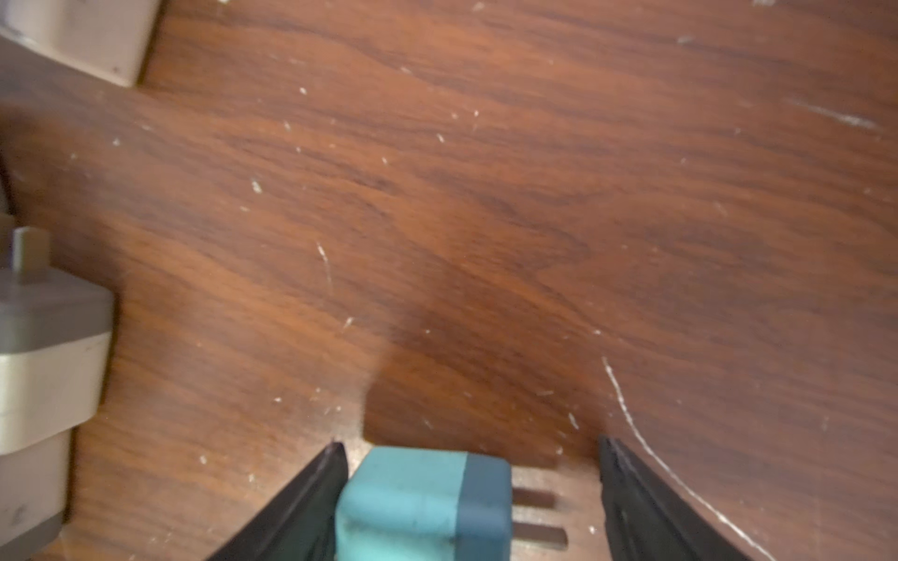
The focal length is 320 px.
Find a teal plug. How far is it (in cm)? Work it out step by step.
Pixel: (425, 503)
Opposite edges: (337, 503), (511, 503)
Size in the image = 511 - 337 = 174 px
True size ~ 4.3 cm
Distance = focal length * true size / size in the image = 320 * 4.3 / 174 = 7.9 cm
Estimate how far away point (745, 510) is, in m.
0.09
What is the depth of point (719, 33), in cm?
8.0
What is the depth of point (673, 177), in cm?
8.4
